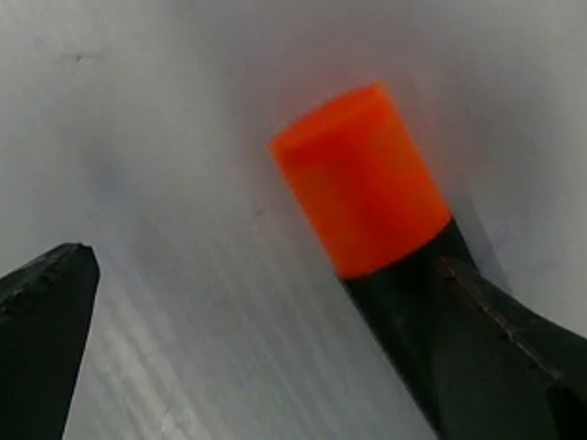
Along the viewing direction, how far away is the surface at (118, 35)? 15.1 centimeters
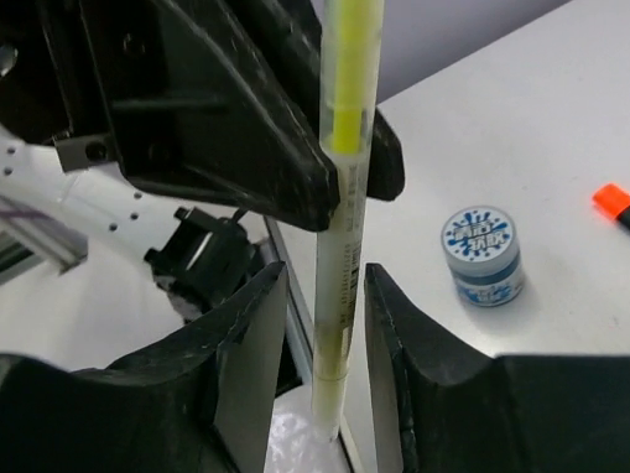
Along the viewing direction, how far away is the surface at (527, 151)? 52.6 centimeters
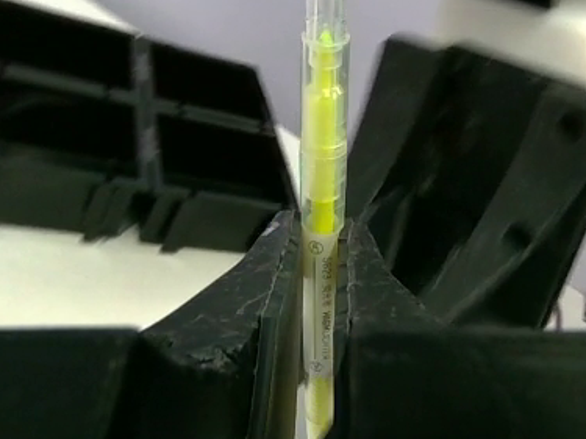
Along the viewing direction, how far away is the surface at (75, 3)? 80.6 centimeters
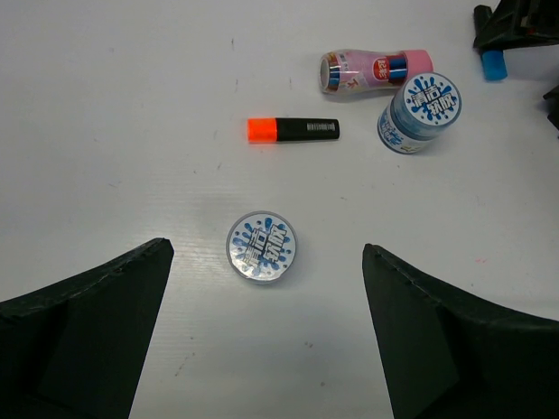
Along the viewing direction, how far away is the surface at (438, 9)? 46.5 centimeters
